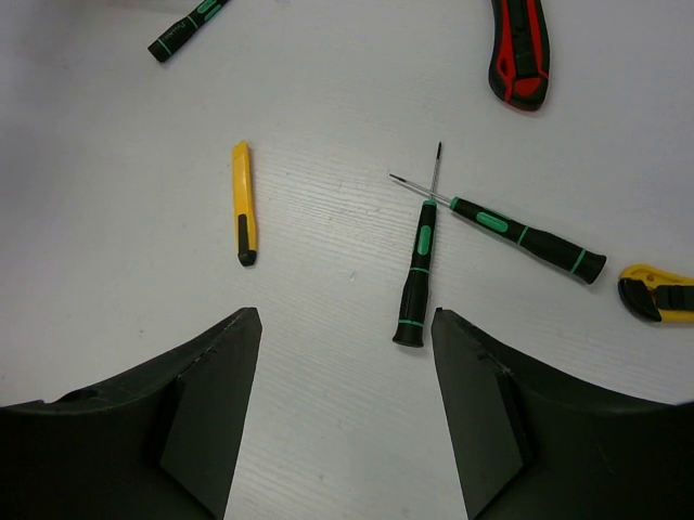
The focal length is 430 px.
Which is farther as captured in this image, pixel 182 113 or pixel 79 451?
pixel 182 113

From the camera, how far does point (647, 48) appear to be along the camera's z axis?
28.6cm

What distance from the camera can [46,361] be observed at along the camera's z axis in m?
0.34

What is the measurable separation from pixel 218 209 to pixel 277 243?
2.36 inches

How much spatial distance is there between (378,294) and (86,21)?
428 millimetres

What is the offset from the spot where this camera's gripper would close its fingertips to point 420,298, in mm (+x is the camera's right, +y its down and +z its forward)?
(48, 4, 117)

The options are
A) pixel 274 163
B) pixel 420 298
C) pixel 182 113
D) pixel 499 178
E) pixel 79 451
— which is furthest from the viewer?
pixel 182 113

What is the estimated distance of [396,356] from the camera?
27.2 cm

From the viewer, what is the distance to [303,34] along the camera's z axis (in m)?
0.36

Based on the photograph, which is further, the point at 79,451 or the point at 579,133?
the point at 579,133

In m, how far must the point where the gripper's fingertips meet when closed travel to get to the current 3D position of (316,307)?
0.15

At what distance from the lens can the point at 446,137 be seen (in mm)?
305

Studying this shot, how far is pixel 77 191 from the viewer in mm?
377

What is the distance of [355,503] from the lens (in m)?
0.25

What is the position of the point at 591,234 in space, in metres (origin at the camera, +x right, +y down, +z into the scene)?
(0.154, -0.015, 0.263)

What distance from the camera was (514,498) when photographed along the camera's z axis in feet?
0.25

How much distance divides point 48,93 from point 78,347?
267 millimetres

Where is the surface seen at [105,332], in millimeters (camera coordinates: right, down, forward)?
(-185, 57, 330)

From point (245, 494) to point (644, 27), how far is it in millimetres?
412

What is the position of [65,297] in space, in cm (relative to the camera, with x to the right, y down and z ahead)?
(-22.9, 3.2, 34.9)

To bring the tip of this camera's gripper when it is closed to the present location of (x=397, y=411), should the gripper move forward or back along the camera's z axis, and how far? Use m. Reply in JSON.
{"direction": "forward", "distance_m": 0.113}

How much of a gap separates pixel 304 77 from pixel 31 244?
0.919ft

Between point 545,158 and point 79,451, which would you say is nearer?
point 79,451

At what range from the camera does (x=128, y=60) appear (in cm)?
40.8

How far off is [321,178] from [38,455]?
284 millimetres

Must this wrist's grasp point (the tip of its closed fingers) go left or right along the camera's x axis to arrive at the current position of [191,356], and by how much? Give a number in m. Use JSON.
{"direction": "left", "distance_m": 0.034}

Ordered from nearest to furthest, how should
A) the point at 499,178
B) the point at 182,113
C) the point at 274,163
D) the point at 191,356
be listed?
the point at 191,356 → the point at 499,178 → the point at 274,163 → the point at 182,113
